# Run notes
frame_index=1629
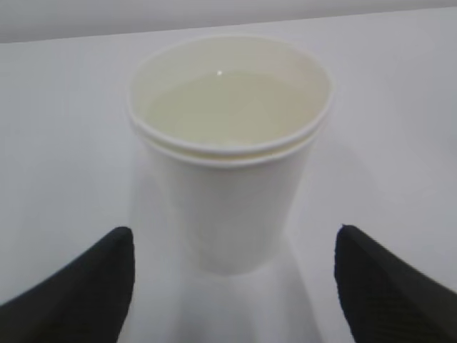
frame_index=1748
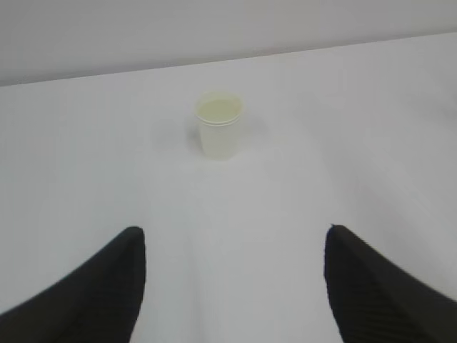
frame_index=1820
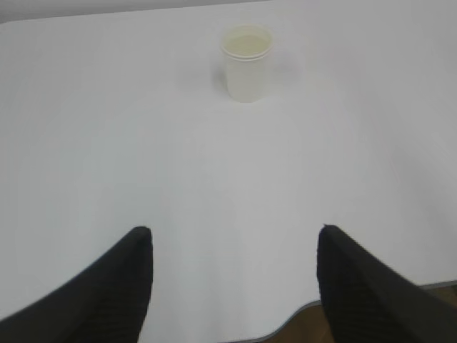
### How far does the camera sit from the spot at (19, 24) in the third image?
Maybe 59.6 centimetres.

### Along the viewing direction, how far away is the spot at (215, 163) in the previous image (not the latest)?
That's 48.6 centimetres.

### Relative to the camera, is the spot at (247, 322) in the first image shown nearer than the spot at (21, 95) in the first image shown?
yes

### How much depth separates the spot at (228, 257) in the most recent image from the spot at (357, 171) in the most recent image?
Around 6.2 centimetres deeper.

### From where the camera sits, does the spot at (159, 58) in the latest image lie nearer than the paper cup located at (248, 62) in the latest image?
no

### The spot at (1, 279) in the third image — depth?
32.5 centimetres, roughly.

